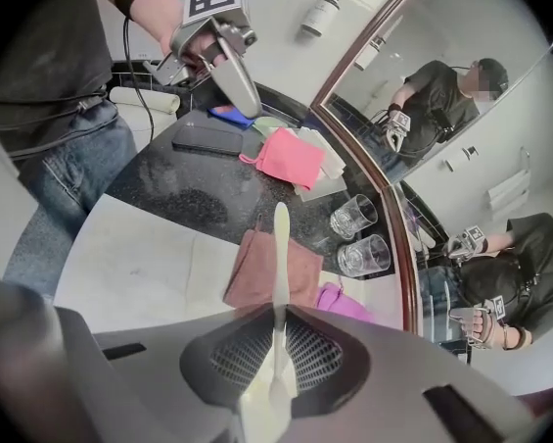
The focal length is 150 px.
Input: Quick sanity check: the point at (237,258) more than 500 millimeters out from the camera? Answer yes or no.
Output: no
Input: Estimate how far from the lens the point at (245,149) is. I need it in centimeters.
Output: about 36.8 centimeters
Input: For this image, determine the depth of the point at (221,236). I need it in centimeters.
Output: about 24.8 centimeters
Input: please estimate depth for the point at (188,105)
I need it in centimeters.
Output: about 49.9 centimeters
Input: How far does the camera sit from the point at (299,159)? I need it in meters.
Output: about 0.333 meters
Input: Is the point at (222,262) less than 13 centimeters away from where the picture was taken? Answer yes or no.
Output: no
